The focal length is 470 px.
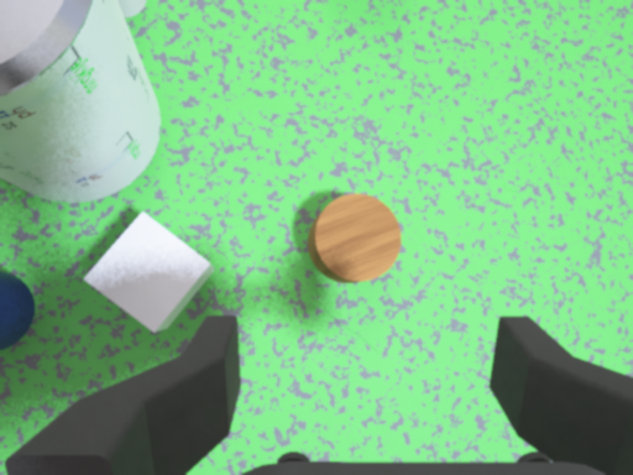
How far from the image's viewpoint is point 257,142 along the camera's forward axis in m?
0.228

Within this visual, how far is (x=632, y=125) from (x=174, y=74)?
252 mm

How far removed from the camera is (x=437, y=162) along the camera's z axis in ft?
0.794

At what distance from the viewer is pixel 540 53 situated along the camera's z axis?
262 millimetres

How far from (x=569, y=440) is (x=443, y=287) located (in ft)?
0.444

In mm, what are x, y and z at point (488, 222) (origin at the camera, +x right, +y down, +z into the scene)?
(90, -8, 242)

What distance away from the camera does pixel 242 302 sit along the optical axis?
21.6 centimetres

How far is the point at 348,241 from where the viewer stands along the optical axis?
205 mm

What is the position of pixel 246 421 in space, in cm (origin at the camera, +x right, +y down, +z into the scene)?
(-3.1, 8.2, 20.9)

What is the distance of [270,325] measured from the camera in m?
0.216

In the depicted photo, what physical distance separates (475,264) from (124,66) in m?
0.181

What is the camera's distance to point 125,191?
21.4 centimetres

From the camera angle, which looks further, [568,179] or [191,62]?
[568,179]

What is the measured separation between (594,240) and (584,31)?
0.400ft

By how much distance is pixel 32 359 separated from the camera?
19.8 centimetres

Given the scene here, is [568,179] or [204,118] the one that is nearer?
[204,118]

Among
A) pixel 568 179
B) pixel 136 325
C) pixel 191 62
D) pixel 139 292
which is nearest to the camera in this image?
pixel 139 292
